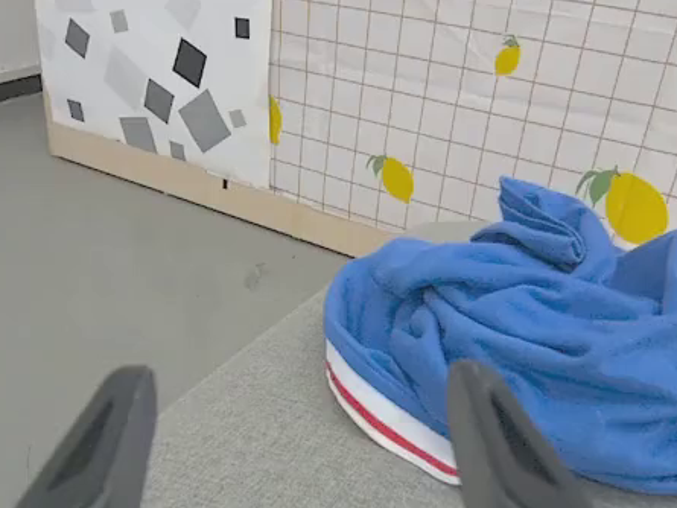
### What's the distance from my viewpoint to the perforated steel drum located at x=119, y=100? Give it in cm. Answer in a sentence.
I'd need a view that shows the perforated steel drum, and this one doesn't.

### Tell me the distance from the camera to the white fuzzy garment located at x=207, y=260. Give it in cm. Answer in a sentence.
I'd need a view that shows the white fuzzy garment, and this one doesn't.

